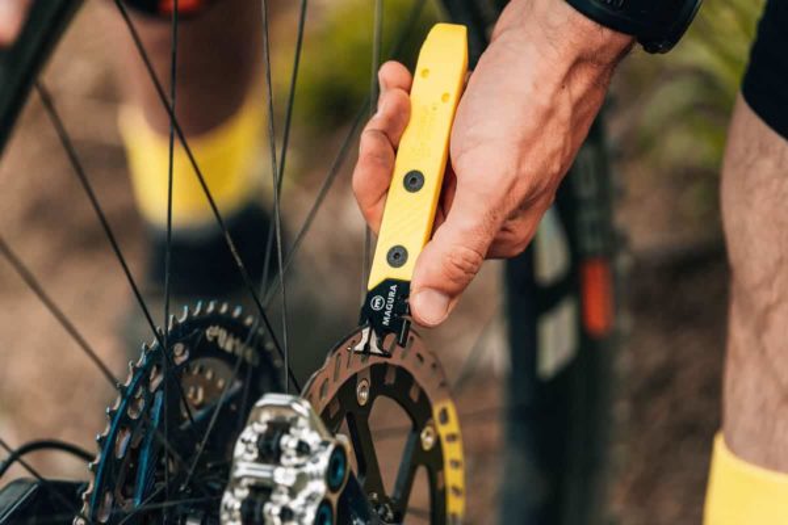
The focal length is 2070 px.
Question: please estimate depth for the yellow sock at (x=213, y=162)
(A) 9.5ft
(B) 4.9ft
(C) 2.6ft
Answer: B

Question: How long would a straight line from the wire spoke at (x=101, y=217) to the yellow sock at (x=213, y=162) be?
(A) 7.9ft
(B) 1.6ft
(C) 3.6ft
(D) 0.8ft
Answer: B

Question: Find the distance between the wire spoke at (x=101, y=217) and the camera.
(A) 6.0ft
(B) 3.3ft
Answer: B

